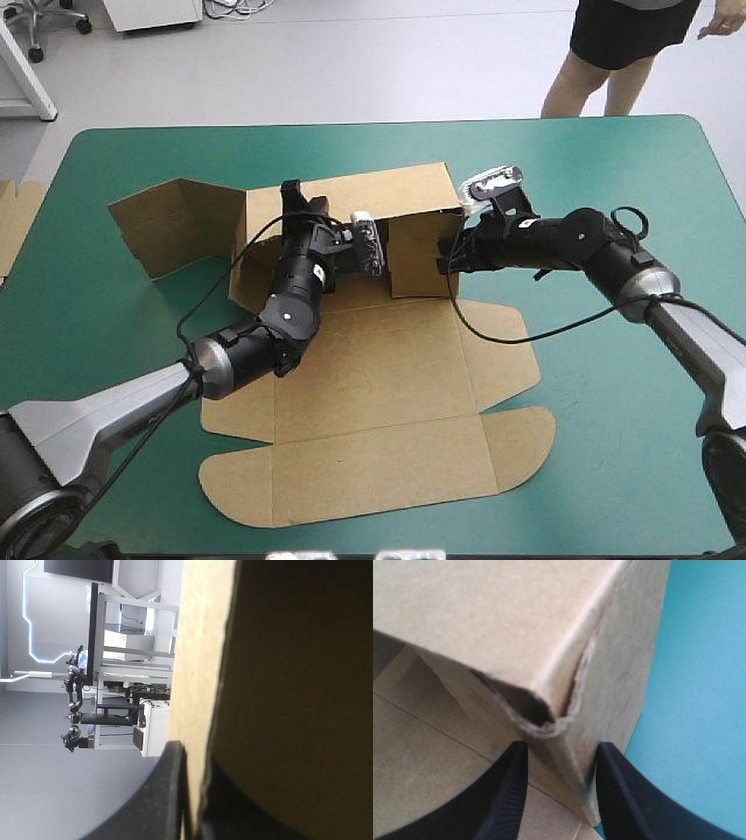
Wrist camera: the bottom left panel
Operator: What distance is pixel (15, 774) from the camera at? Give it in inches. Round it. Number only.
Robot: 78
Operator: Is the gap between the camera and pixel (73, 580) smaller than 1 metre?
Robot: No
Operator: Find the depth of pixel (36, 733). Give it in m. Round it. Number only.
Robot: 2.42
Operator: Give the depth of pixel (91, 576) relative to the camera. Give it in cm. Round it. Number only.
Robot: 265
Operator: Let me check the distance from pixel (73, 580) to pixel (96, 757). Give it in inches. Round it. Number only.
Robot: 67
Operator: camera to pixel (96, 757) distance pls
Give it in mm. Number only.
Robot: 2326
